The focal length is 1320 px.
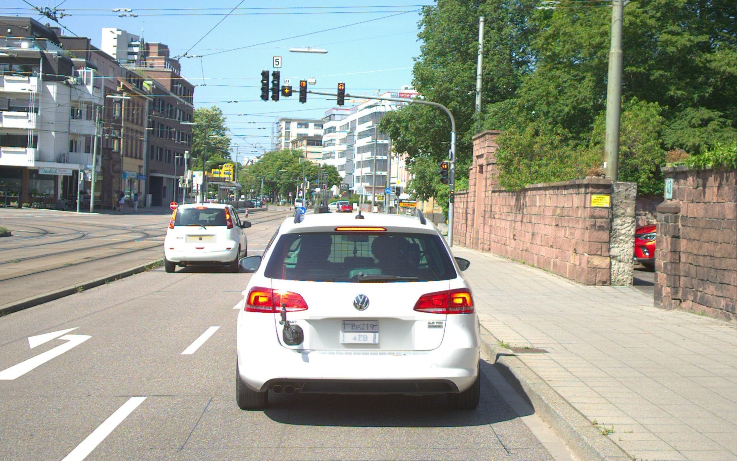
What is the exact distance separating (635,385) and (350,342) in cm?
299

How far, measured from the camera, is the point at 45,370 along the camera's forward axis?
11954 mm

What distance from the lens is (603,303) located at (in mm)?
19965

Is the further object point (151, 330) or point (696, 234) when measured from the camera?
point (696, 234)

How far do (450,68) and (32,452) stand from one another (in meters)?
53.0

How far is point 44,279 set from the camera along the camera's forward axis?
23868mm

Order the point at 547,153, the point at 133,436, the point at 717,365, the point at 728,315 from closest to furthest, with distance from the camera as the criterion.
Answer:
the point at 133,436 < the point at 717,365 < the point at 728,315 < the point at 547,153

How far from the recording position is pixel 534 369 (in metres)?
11.3

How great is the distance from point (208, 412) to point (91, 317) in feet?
27.0

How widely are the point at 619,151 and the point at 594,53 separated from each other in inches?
653

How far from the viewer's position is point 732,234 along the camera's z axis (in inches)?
666

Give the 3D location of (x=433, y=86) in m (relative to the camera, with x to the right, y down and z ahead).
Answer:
(3.00, -6.15, 58.61)

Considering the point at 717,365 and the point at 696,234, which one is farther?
the point at 696,234

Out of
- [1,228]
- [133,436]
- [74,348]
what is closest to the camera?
[133,436]

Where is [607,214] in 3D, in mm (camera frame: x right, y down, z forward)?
(4536, -202, 24760)

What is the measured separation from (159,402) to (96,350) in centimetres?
367

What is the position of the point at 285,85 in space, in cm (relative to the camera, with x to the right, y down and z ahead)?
(-300, -517, 4871)

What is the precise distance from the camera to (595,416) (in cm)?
880

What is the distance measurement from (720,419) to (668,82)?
38.5 m

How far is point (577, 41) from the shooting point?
48283mm

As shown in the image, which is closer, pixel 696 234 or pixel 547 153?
pixel 696 234

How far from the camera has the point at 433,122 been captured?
59.3 meters

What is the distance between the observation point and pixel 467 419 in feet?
29.8
